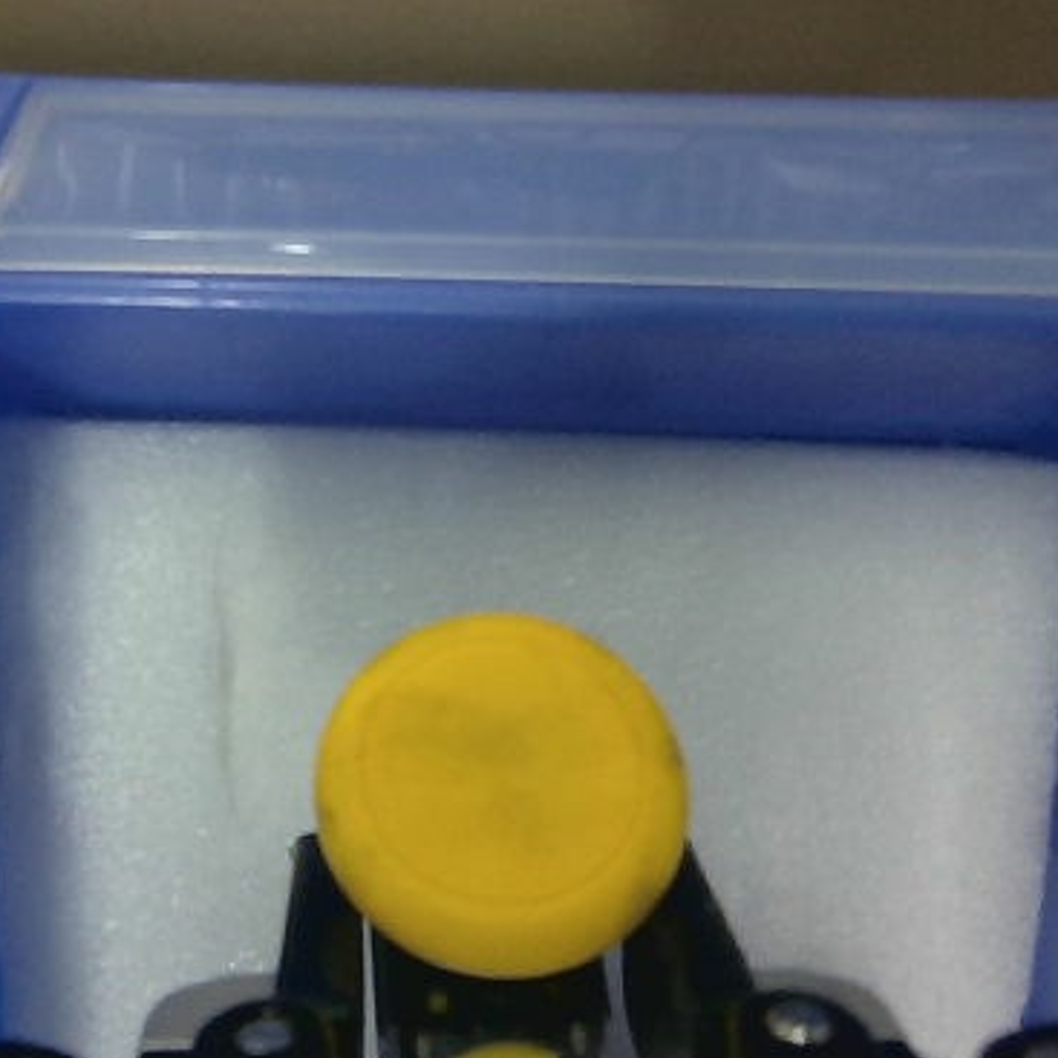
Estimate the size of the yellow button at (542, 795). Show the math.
Physical span ≈ 3.9 cm
Edge pixels: (315, 795), (687, 795)
Span in the image = 687 - 315 = 372 px
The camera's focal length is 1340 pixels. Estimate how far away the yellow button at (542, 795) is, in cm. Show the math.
Depth = focal length · physical span / span in the image = 1340 · 3.9 / 372 = 14.0 cm
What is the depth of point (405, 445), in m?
0.216
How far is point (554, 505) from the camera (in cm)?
21.6
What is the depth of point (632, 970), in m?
0.141
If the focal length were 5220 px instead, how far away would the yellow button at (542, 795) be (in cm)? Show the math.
Depth = focal length · physical span / span in the image = 5220 · 3.9 / 372 = 54.7 cm
